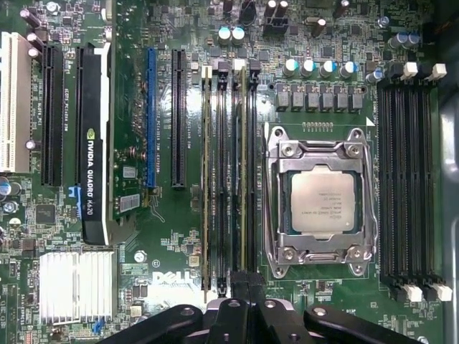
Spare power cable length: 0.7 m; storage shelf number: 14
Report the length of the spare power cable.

0.7 m

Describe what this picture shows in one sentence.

A black gripper reaches in from the bottom edge over a green Dell computer motherboard with a processor, memory slots, a graphics card and a finned heat sink.

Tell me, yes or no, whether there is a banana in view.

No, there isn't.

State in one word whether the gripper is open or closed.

Closed

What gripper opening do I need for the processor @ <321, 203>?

Roughly 4.4 centimetres.

